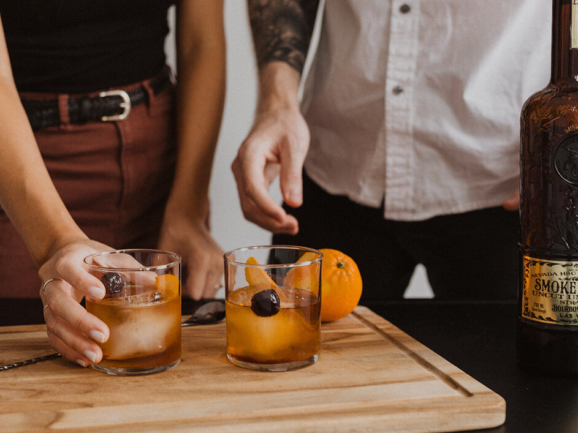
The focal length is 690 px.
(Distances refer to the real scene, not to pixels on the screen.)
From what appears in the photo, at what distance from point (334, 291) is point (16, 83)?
2.57ft

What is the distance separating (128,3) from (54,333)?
77cm

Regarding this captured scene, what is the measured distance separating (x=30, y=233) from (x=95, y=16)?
0.53 m

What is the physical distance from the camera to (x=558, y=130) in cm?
83

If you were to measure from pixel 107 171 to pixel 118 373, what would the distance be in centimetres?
69

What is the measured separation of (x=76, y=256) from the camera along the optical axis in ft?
3.04

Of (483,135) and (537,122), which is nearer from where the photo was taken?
(537,122)

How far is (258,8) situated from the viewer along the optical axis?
1600 mm

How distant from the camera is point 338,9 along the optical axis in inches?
58.6

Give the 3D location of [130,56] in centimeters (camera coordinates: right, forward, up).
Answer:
(-33, 144, 34)

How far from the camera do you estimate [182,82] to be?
1.56m

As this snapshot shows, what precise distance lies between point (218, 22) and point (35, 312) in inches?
29.7

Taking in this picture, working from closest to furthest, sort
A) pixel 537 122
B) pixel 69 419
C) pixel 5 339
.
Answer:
pixel 69 419 → pixel 537 122 → pixel 5 339

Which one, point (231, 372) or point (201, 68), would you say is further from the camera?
point (201, 68)

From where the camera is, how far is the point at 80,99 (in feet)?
4.54

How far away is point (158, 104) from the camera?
1.51 meters

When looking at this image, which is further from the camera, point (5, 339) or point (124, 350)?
point (5, 339)

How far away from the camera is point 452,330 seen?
1099mm

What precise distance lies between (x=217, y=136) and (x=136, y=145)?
0.18m

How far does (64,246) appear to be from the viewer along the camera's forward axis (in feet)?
3.23

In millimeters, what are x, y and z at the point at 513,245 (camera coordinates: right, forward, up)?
(460, 1426, -59)

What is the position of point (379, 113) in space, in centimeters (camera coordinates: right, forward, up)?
(19, 146, 22)

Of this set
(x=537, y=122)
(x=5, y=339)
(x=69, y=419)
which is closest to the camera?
(x=69, y=419)
